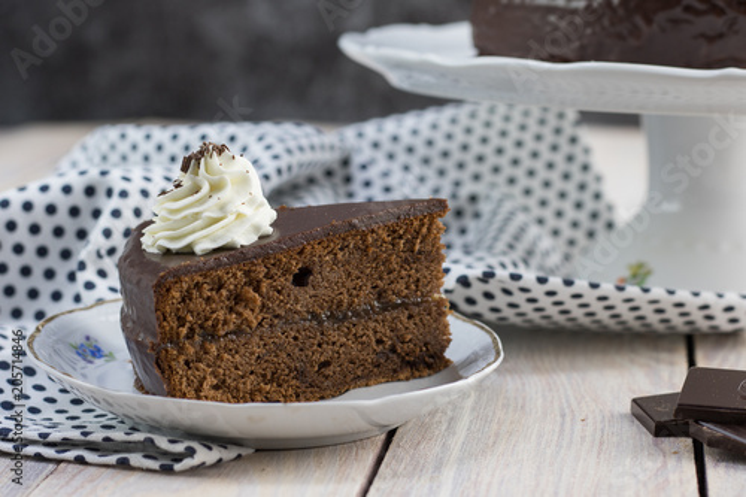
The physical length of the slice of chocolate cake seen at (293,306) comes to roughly 12.1cm.
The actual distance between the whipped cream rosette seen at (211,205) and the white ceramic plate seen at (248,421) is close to 8.8cm.
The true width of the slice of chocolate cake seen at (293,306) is 7.2cm.
